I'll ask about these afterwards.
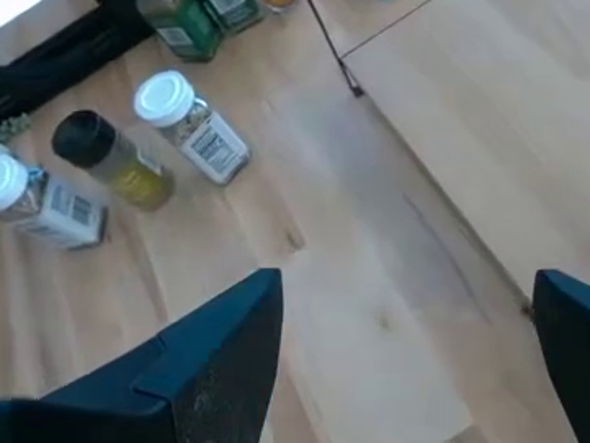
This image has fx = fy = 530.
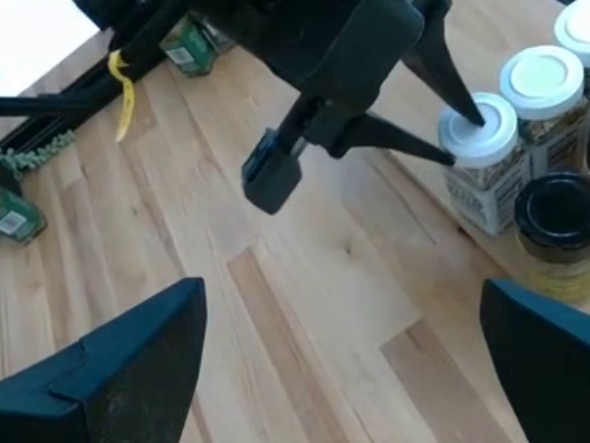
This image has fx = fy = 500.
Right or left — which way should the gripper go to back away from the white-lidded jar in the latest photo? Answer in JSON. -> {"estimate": "left"}
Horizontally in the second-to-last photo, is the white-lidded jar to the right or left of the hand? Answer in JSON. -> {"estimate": "left"}
